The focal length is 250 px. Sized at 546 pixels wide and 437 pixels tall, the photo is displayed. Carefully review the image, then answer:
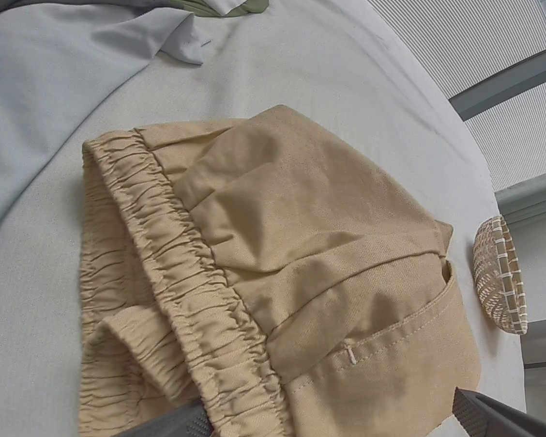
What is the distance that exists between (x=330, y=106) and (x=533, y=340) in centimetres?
246.6

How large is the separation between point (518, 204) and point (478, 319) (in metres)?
1.536

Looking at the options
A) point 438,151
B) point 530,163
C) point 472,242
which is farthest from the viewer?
point 530,163

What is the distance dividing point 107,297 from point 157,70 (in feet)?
0.587

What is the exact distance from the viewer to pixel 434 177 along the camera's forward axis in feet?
1.420

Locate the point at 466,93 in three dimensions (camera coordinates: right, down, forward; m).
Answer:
(0.974, -0.733, 1.053)

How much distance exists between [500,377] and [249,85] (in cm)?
73.2

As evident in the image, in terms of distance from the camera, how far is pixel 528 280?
1112mm

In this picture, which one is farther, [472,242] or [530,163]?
[530,163]

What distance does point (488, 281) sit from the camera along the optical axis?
33.8cm

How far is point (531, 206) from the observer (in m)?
1.152

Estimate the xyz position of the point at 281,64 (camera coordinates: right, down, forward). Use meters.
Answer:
(0.003, -0.183, 0.285)

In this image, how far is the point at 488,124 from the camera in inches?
41.52

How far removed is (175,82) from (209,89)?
0.029m

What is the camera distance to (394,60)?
1.972 ft

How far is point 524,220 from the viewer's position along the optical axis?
47.71 inches

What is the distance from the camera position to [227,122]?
0.177 meters

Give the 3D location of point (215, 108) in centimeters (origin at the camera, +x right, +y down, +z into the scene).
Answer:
(-5.0, -9.2, 21.0)

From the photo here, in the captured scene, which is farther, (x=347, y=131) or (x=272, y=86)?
(x=347, y=131)

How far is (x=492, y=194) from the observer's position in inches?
36.57

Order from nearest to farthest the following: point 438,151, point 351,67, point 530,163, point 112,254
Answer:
point 112,254 < point 351,67 < point 438,151 < point 530,163

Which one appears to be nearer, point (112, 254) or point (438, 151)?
point (112, 254)

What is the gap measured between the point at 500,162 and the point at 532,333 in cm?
134.3
